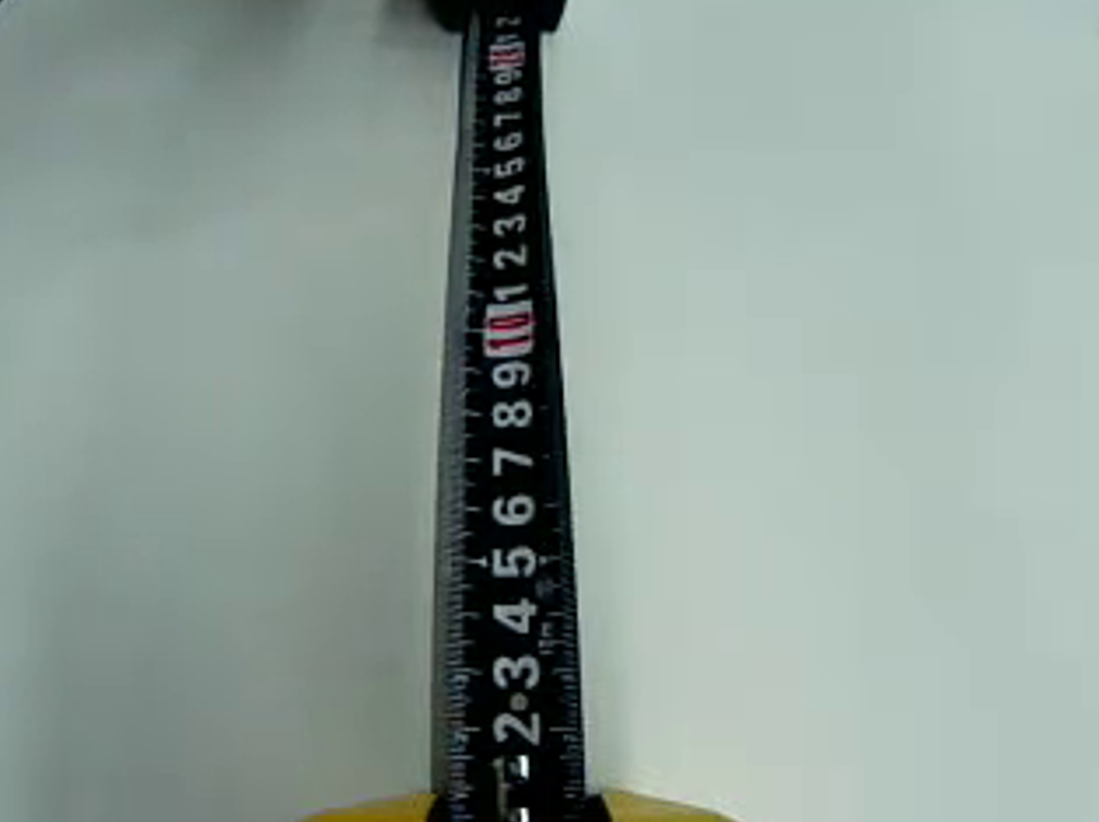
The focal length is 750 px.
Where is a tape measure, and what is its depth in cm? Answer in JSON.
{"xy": [509, 648], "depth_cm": 12.3}
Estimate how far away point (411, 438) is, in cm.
15.8
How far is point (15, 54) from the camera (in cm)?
23.5
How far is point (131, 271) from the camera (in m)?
0.180
